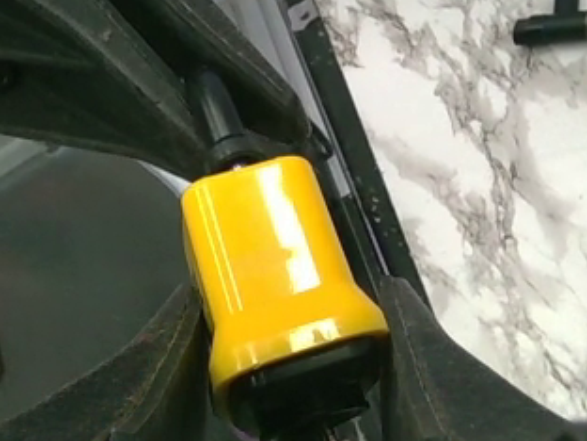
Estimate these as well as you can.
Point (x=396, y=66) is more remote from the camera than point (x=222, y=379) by 55 centimeters.
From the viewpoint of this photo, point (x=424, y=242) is 60 centimeters away.
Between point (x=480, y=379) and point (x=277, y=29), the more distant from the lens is point (x=277, y=29).
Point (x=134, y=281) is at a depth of 72 centimeters.
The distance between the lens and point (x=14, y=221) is 84 centimeters.
